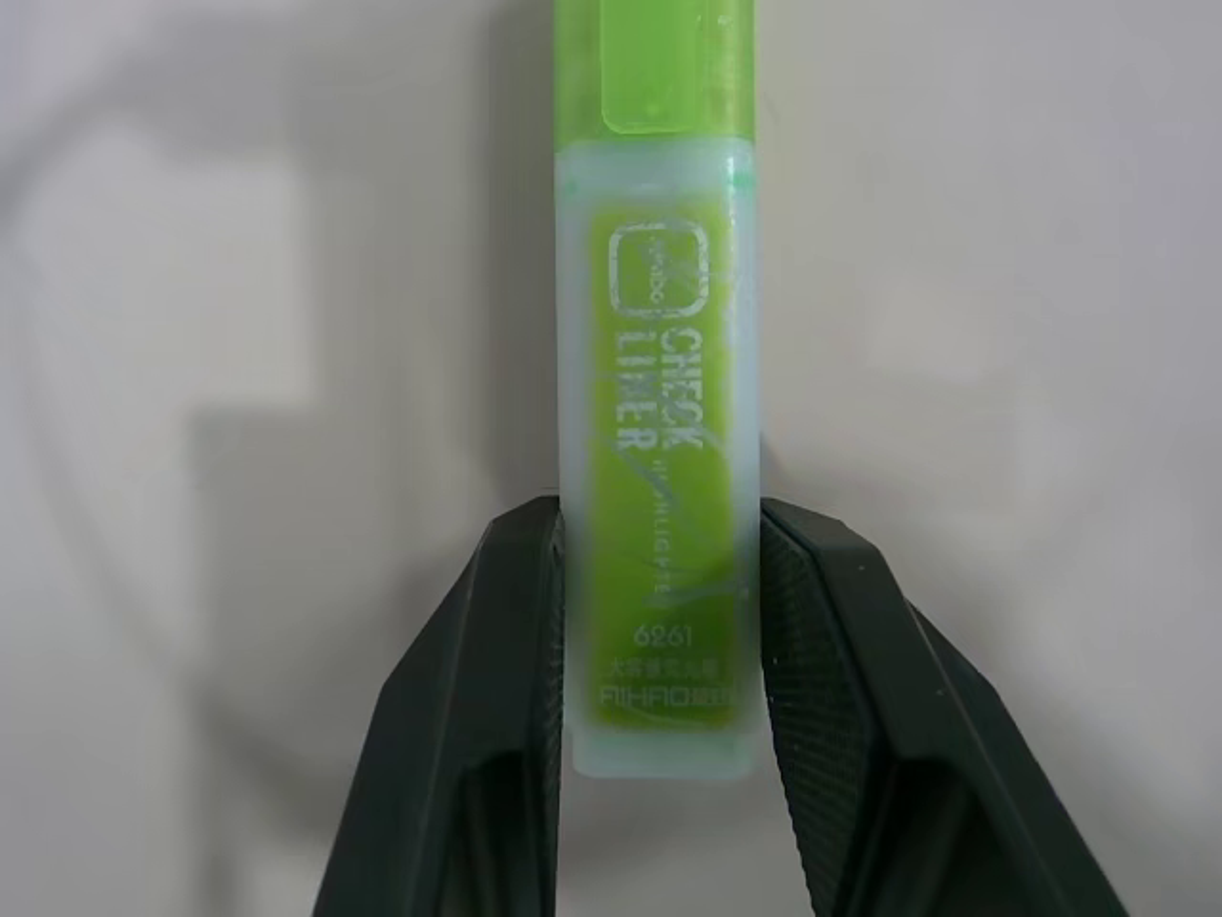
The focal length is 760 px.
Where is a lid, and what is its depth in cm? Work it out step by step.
Pixel: (646, 67)
Edges: (556, 74), (753, 74)
Apparent span = 753 - 556 = 197 px
Actual span: about 2.2 cm
Distance from the camera = focal length * actual span / apparent span = 760 * 2.2 / 197 = 8.5 cm
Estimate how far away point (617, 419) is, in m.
0.084
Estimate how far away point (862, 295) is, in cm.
10.3
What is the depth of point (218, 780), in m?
0.120
